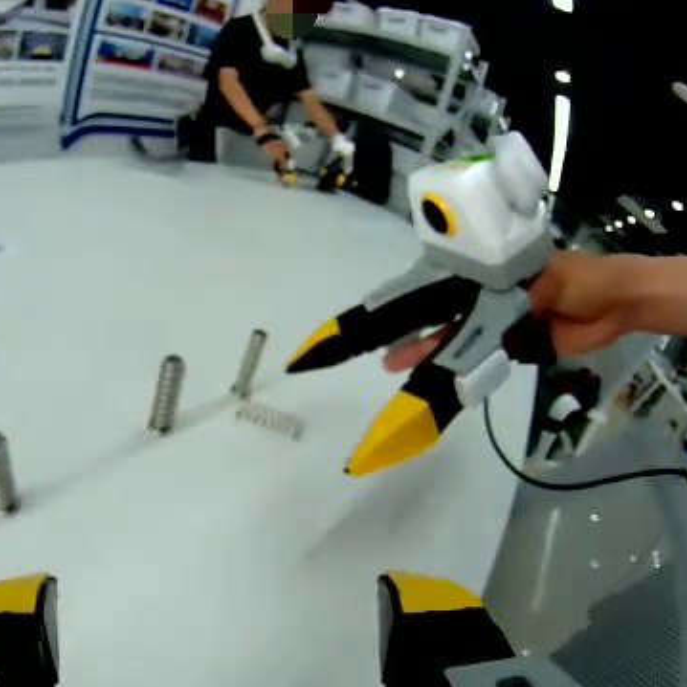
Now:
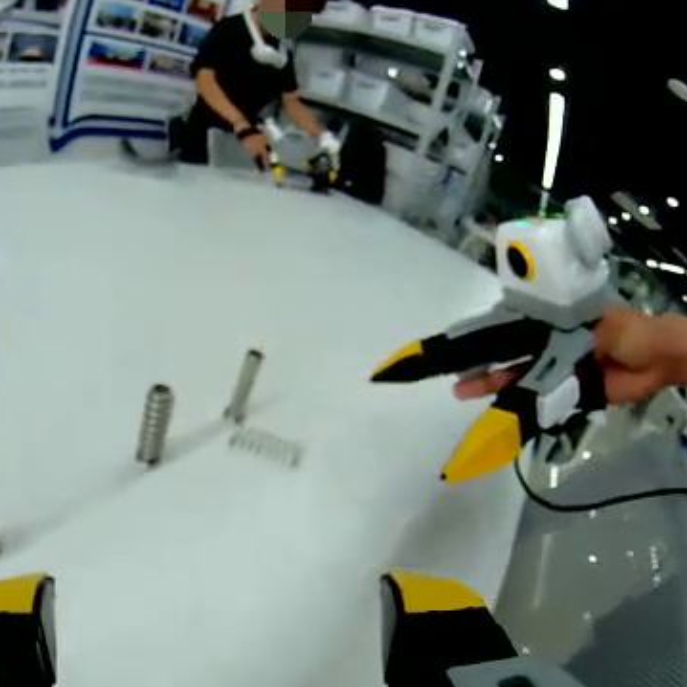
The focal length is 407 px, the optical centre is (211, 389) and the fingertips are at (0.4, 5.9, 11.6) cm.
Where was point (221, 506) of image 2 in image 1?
[227, 472]
